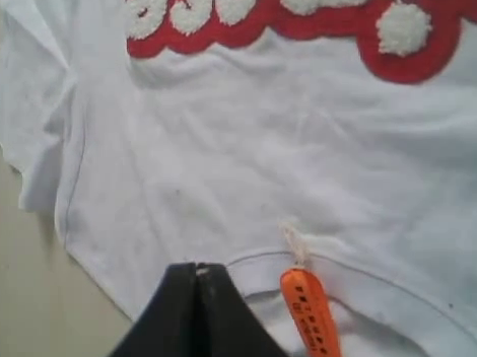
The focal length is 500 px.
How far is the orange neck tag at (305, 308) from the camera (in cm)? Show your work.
Real size ≈ 1.7 cm
Endpoints: (292, 315), (328, 299)
Size in the image = √((328 - 292)² + (315 - 299)²) = 39 px
Distance = focal length × real size / size in the image = 500 × 1.7 / 39 = 21.8 cm
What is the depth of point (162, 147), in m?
0.306
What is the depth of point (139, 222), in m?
0.331
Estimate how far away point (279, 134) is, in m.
0.240
